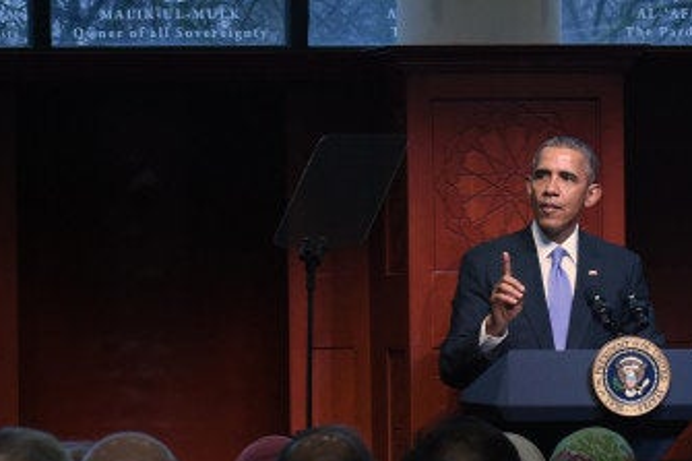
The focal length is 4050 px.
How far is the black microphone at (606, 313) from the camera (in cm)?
1215.3
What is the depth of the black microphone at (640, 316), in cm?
1226.7
